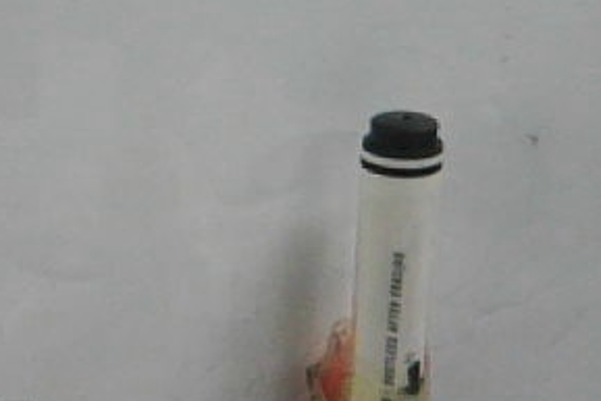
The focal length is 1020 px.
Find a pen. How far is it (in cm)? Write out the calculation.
Pixel: (394, 333)
Edges: (344, 392), (425, 398)
Size in the image = sqrt((425 - 344)^2 + (398 - 392)^2) = 81 px
Physical size: about 1.6 cm
Depth = focal length * physical size / size in the image = 1020 * 1.6 / 81 = 20.1 cm
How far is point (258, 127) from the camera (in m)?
0.18
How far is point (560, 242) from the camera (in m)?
0.22
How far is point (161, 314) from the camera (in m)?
0.18
